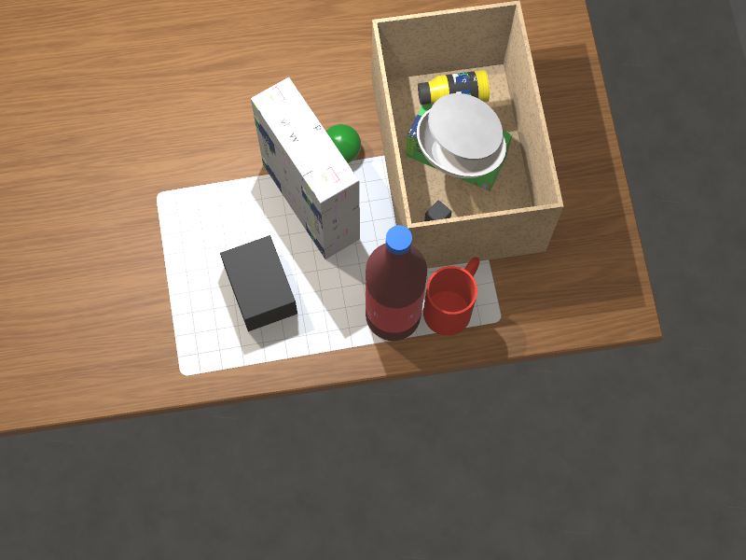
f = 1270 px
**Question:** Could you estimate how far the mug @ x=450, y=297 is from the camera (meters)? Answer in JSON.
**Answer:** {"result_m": 1.74}

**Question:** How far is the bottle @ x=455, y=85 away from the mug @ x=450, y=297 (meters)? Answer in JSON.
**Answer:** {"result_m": 0.29}

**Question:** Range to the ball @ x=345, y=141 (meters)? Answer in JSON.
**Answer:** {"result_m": 1.76}

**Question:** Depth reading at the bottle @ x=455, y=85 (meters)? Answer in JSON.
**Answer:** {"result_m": 1.72}

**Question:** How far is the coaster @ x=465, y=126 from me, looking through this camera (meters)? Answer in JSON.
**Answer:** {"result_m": 1.70}

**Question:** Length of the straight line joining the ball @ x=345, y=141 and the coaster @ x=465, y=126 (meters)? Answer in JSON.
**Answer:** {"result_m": 0.17}

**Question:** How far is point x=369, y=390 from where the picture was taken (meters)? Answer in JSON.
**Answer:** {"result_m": 2.38}

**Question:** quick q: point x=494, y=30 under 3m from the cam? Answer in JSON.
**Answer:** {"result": true}

